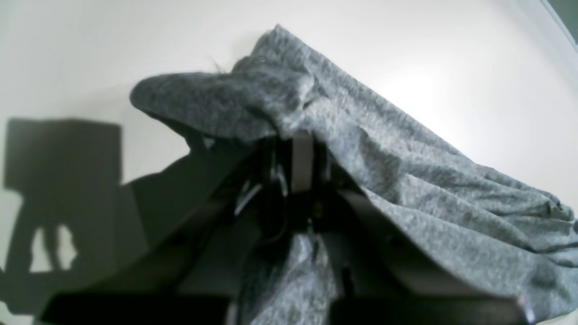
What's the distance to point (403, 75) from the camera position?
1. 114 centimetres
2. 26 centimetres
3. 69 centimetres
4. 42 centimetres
2
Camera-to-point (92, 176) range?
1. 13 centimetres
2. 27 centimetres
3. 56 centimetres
1
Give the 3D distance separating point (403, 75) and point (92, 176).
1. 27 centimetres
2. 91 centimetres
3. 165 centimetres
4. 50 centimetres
1
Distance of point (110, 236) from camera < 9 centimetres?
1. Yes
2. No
2
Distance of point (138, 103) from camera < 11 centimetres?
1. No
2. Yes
1
